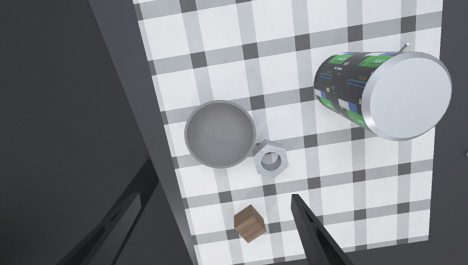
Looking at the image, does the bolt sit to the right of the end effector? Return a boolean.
True
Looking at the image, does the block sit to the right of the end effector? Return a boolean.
True
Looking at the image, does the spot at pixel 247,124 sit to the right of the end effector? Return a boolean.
True
